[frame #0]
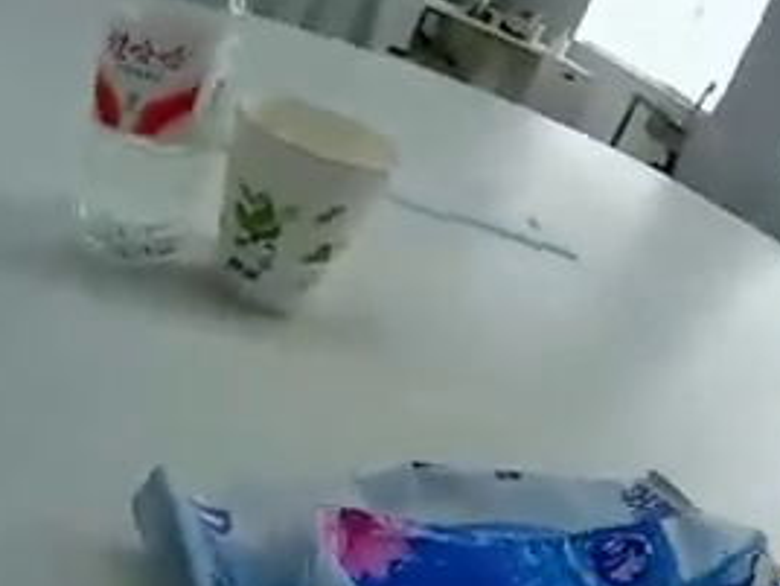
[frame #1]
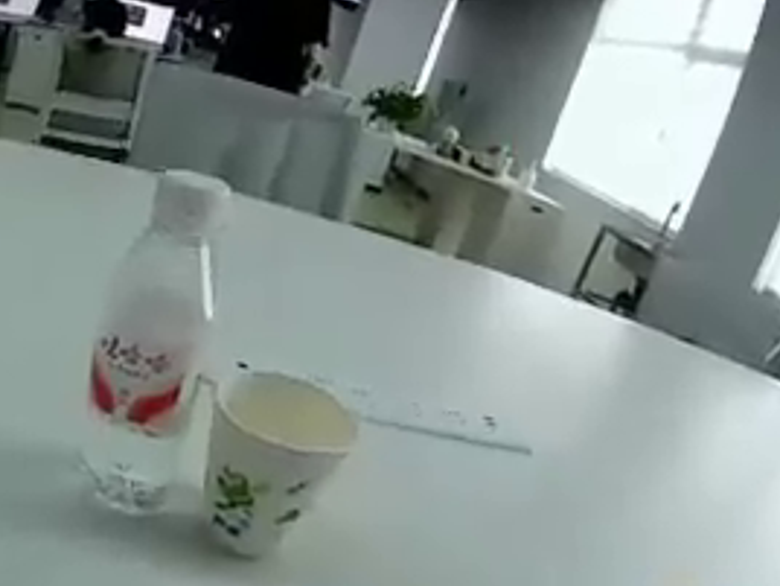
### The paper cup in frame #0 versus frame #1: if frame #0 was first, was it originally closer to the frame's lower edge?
no

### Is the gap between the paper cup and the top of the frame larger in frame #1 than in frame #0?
yes

